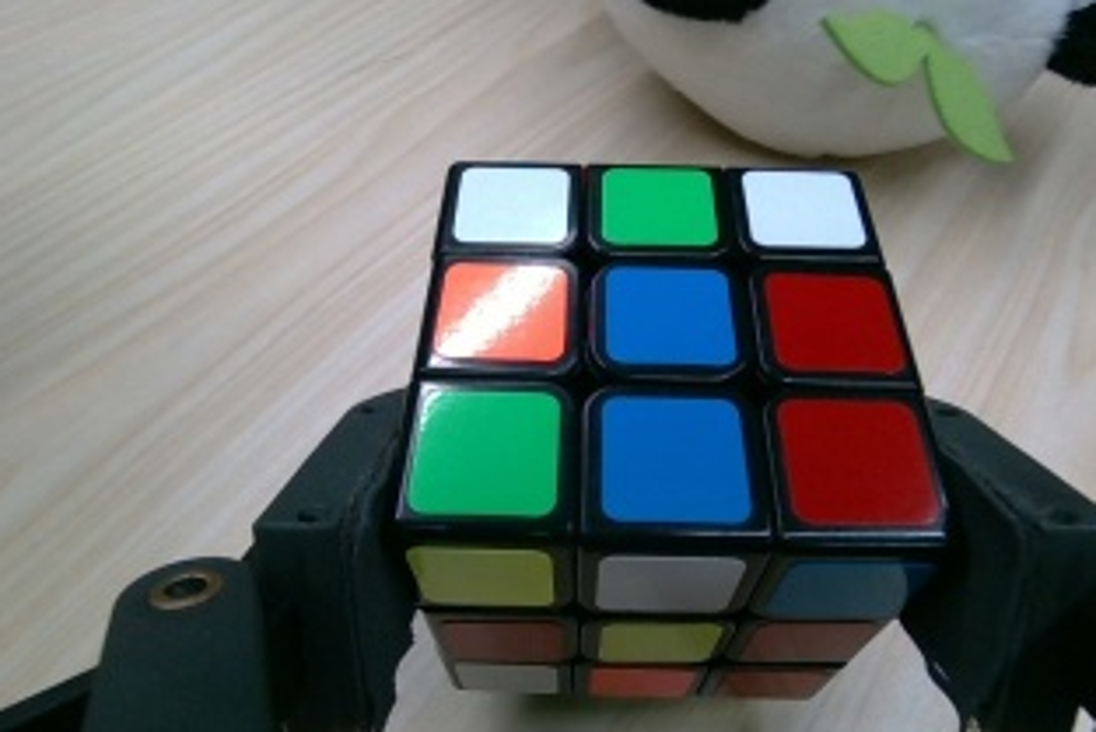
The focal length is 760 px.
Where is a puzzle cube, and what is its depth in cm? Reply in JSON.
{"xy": [667, 527], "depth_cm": 6.9}
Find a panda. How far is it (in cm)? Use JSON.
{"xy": [733, 43], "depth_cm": 18.7}
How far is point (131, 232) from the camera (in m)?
0.206
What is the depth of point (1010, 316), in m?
0.188
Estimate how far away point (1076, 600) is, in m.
0.066
